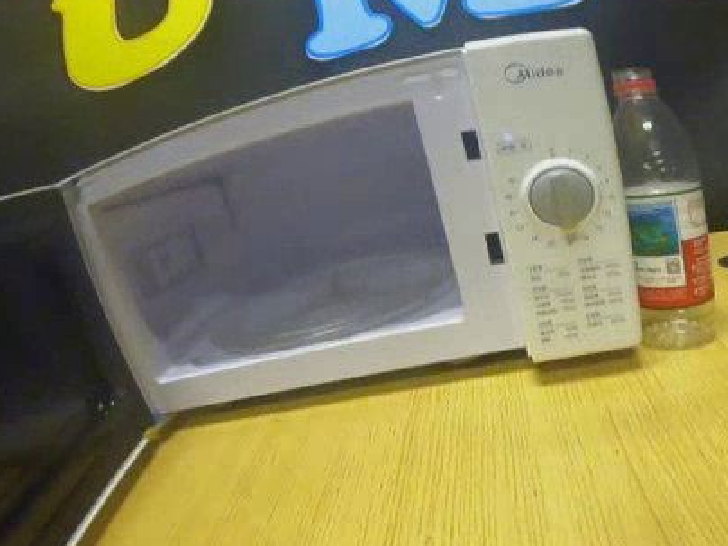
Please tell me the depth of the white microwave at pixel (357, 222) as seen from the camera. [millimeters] 421 mm
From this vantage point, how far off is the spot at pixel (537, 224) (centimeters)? 35.0 cm
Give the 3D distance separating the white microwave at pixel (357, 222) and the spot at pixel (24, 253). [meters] 0.241 m
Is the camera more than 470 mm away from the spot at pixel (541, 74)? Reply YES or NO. NO
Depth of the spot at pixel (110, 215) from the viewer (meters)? 0.429 m
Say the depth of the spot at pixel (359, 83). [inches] 13.9 in
